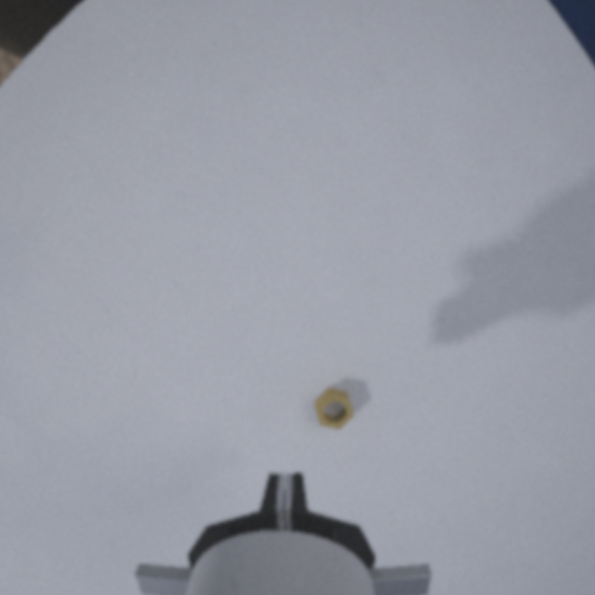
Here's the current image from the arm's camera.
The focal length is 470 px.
<question>Operator check: the spot at 121,506 left or right of TCP?</question>
<answer>Left</answer>
<question>From this vantage point, how far off is the nut at 334,419? A rough figure will do.</question>
<answer>10 inches</answer>
<question>how far sideways is the nut at 334,419 from the tool tip
A rough figure will do.</question>
<answer>1 inch right</answer>
<question>sideways move needed to align with the spot at 493,394? A rough figure will do.</question>
<answer>5 inches right</answer>
<question>How should the TCP move, along its own three axes, to reach the spot at 278,148? A rough figure will do.</question>
<answer>0 inches left, 5 inches up, 3 inches forward</answer>
